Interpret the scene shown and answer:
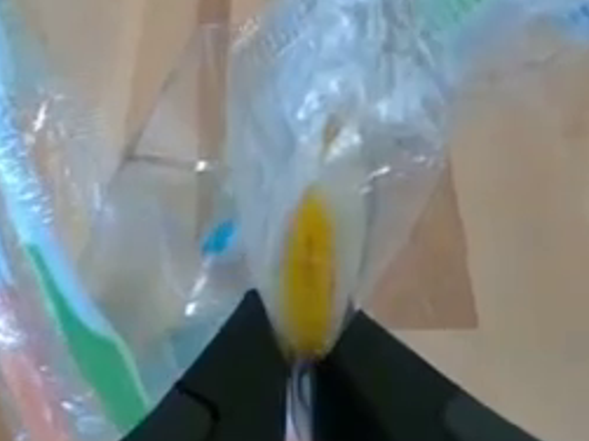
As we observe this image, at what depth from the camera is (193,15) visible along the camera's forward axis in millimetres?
364

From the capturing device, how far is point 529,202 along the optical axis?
288 millimetres

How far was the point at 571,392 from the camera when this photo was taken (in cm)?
24.7

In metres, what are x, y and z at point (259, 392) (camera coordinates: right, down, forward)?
(-0.004, 0.016, 0.074)

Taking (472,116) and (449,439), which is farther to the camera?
(472,116)

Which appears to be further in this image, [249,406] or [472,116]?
[472,116]

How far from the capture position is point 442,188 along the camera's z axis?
29.5cm

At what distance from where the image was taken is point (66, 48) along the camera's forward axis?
35.7 cm

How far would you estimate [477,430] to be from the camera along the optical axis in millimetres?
68

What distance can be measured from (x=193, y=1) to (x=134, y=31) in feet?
0.110

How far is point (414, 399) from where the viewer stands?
2.92 inches

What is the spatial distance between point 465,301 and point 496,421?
0.656ft

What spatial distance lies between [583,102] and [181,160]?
0.534 feet

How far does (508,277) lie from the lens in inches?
10.68

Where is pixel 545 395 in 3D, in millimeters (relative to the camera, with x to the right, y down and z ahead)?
(77, 54, 246)

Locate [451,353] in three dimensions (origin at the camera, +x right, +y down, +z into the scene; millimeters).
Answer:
(51, 43, 256)

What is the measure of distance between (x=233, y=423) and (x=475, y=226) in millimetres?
229

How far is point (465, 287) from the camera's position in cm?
27.0

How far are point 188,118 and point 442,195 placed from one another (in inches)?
4.31

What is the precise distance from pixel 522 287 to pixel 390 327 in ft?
0.155
